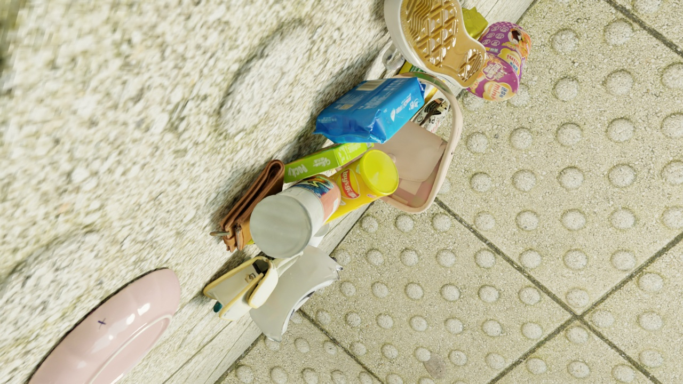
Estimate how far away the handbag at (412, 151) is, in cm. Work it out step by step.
Edges: (438, 79), (394, 206)
Physical size across the view ≈ 22.6 cm
Size in the image = √((438 − 394)² + (206 − 79)²) = 134 px
Focal length ≈ 490 px
Distance from the camera = focal length × physical size / size in the image = 490 × 22.6 / 134 = 82.6 cm
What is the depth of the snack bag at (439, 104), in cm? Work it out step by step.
Edges: (474, 7), (419, 124)
Physical size across the view ≈ 23.4 cm
Size in the image = √((474 − 419)² + (124 − 7)²) = 129 px
Distance from the camera = focal length × physical size / size in the image = 490 × 23.4 / 129 = 88.9 cm
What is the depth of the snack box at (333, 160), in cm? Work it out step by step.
Edges: (284, 173), (372, 144)
Physical size across the view ≈ 13.2 cm
Size in the image = √((372 − 284)² + (173 − 144)²) = 93 px
Distance from the camera = focal length × physical size / size in the image = 490 × 13.2 / 93 = 69.5 cm
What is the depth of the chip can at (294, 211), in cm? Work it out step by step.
Edges: (325, 176), (262, 251)
Physical size across the view ≈ 12.8 cm
Size in the image = √((325 − 262)² + (251 − 176)²) = 98 px
Distance from the camera = focal length × physical size / size in the image = 490 × 12.8 / 98 = 64.0 cm
